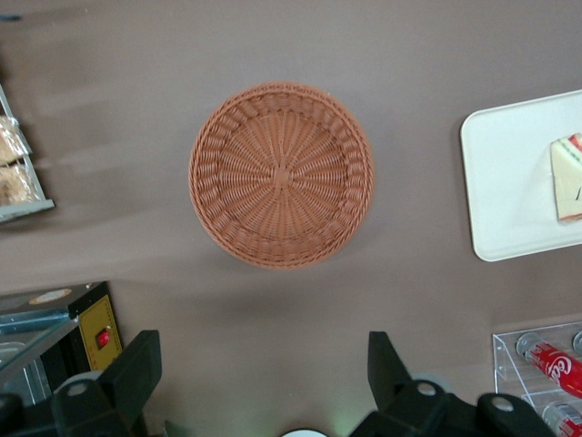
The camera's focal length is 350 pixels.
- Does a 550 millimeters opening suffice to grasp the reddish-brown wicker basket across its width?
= Yes.
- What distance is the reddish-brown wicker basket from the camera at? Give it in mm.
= 597
